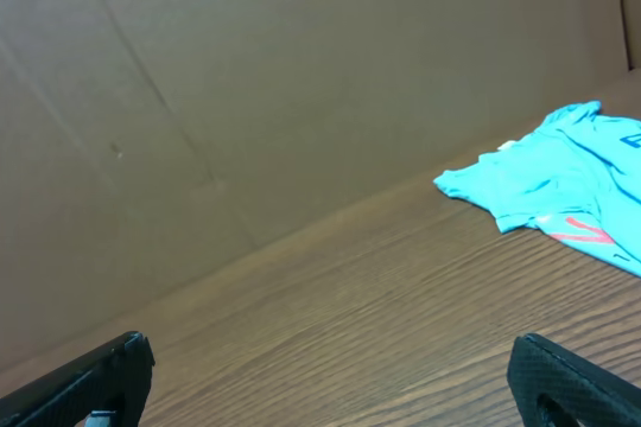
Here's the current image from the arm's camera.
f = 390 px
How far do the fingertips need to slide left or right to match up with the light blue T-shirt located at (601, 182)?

right: 0.278 m

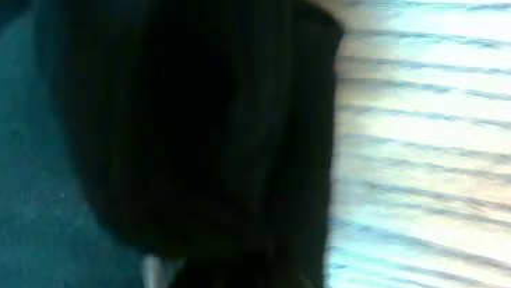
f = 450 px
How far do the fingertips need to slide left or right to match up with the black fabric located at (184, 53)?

left: 0.016 m

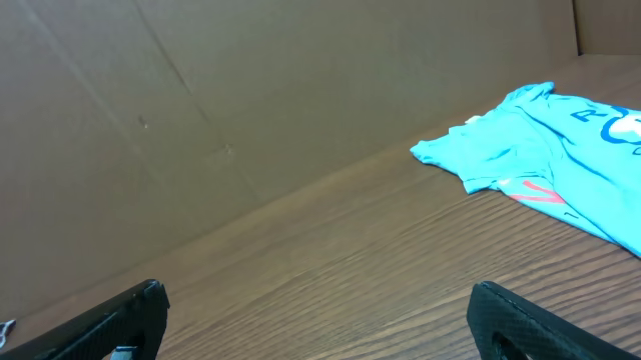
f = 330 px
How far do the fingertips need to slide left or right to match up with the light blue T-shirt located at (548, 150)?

right: 0.284 m

